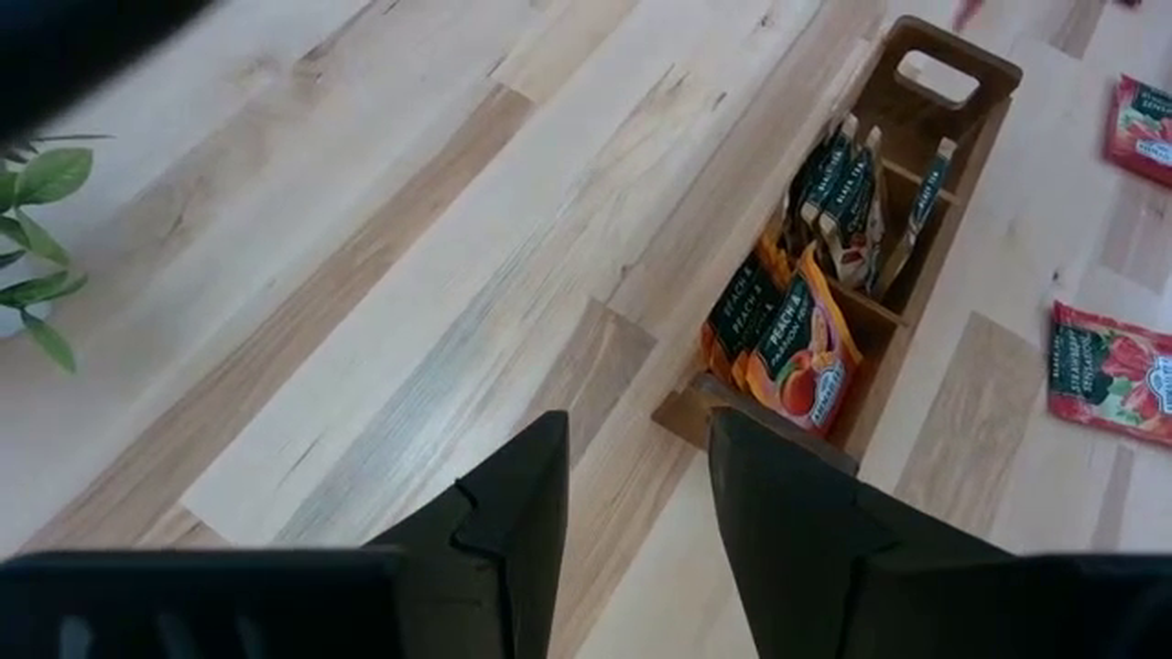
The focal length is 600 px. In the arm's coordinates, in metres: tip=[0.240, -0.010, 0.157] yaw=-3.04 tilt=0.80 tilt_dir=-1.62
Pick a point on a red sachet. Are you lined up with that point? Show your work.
Red sachet: at (1108, 356)
Where the gripper would land if it went straight down: (559, 537)
Offset right in the image ≈ 0.286 m
Offset up in the image ≈ 0.091 m
Image right, in the arm's axes = (cos(yaw), sin(yaw)) = (cos(-3.04), sin(-3.04)) = (-0.995, -0.101)
Image up, in the arm's axes = (-sin(yaw), cos(yaw)) = (0.101, -0.995)
Move = offset right * image right + offset up * image up = 0.286 * (-0.995, -0.101) + 0.091 * (0.101, -0.995) = (-0.275, -0.119) m
Goal = tip + move = (0.240, -0.010) + (-0.275, -0.119) = (-0.035, -0.129) m
Length of the move = sqrt((-0.275)^2 + (-0.119)^2) = 0.300 m
Lined up (within 0.02 m)? 0.300 >= 0.02, so no
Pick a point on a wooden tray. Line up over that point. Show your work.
Wooden tray: at (892, 103)
Where the gripper would land if it went straight down: (559, 537)
Offset right in the image ≈ 0.184 m
Offset up in the image ≈ 0.236 m
Image right, in the arm's axes = (cos(yaw), sin(yaw)) = (cos(-3.04), sin(-3.04)) = (-0.995, -0.101)
Image up, in the arm's axes = (-sin(yaw), cos(yaw)) = (0.101, -0.995)
Move = offset right * image right + offset up * image up = 0.184 * (-0.995, -0.101) + 0.236 * (0.101, -0.995) = (-0.159, -0.253) m
Goal = tip + move = (0.240, -0.010) + (-0.159, -0.253) = (0.081, -0.263) m
Length of the move = sqrt((-0.159)^2 + (-0.253)^2) = 0.299 m
Lined up before the move (within 0.02 m)? 0.299 >= 0.02, so no
